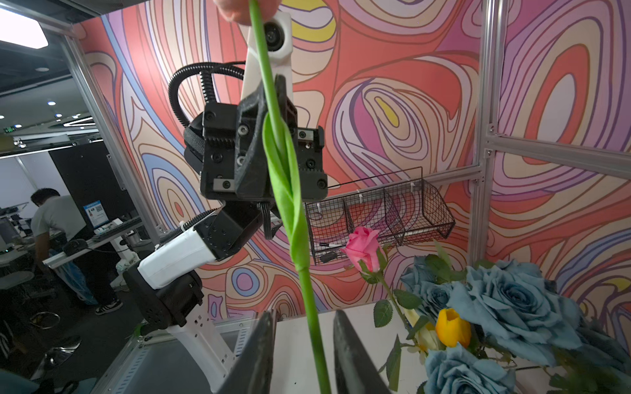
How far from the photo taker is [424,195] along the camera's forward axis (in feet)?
2.200

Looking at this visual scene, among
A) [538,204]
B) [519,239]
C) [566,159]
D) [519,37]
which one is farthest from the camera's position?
[519,239]

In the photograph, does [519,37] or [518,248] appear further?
[518,248]

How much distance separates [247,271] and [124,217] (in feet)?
1.419

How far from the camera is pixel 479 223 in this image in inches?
28.10

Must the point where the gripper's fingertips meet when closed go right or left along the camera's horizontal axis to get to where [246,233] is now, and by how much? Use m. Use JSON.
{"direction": "left", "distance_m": 0.077}

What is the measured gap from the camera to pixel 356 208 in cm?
68.6

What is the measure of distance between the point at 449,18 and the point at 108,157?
102.0 centimetres

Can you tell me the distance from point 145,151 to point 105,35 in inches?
10.39

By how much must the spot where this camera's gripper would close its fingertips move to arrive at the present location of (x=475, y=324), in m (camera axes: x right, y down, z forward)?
(0.183, 0.078, 0.141)

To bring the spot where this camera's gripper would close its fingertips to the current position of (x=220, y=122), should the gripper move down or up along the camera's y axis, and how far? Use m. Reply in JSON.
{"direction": "up", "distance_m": 0.110}

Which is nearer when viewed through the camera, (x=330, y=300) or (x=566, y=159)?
(x=566, y=159)

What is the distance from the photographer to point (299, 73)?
0.577 meters

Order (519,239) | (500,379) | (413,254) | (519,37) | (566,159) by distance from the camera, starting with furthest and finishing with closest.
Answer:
(413,254) > (519,239) > (519,37) > (566,159) > (500,379)

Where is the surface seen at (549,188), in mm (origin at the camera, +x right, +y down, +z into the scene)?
(571, -17, 512)

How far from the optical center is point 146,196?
26.13 inches

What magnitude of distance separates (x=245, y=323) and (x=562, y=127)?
1003mm

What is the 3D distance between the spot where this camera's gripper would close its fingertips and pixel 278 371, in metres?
0.688

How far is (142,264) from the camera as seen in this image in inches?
15.02

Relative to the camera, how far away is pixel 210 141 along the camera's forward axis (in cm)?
19.3

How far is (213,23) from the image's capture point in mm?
525

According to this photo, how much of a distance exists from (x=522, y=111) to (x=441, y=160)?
0.194 m

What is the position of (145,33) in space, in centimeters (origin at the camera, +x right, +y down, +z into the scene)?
(-38.2, -36.5, 52.9)

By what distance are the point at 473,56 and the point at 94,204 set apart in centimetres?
111.9

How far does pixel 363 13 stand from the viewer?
0.537 metres

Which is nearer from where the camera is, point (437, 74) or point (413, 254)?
point (437, 74)

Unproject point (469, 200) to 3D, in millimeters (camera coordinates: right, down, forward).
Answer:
(526, 12, 702)
